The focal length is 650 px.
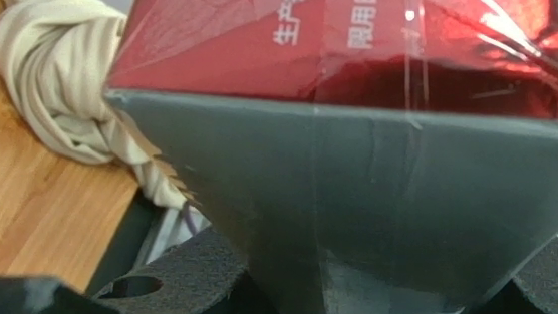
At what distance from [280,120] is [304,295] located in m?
0.04

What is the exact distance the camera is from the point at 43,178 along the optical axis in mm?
548

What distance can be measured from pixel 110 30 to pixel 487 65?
54.8 centimetres

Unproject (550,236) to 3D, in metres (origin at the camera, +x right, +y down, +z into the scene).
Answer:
(0.027, 0.008, 0.062)

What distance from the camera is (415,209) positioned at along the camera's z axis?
0.06m

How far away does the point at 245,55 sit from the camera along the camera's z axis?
5.6 cm

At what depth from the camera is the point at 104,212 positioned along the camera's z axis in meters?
0.59

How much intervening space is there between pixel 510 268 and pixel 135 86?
0.04m

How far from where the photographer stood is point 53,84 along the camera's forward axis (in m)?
0.54

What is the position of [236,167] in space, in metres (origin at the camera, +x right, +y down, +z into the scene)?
(-0.004, 0.001, 0.062)

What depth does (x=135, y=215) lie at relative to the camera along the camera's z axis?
63.0 cm

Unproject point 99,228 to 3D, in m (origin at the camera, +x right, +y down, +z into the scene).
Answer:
(-0.143, 0.056, 0.573)

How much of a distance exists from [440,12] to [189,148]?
0.03 metres

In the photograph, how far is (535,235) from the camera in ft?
0.20

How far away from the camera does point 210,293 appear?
0.246ft

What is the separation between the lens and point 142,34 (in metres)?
0.06

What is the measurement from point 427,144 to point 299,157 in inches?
0.46
